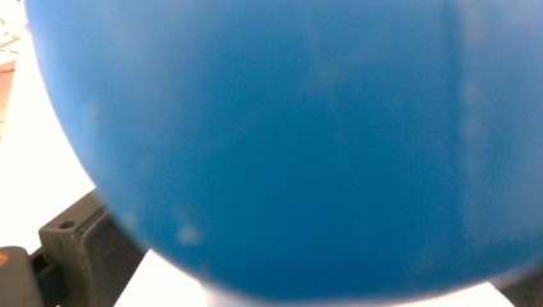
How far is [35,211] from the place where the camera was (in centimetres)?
19.6

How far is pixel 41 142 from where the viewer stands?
253mm

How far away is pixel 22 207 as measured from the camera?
0.653ft

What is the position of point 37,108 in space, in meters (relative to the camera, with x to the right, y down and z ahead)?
(-0.250, -0.048, 0.296)

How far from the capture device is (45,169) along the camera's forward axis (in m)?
0.226

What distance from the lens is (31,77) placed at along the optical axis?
0.351 meters

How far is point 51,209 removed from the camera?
19.7cm

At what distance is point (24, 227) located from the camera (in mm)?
187

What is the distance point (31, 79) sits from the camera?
34.5 cm

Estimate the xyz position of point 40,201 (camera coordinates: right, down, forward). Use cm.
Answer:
(-16.9, 3.6, 20.2)

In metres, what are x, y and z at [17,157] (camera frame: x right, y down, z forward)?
(-0.219, 0.004, 0.238)

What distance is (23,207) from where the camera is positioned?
7.83 inches

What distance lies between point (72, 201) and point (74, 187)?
0.048 feet
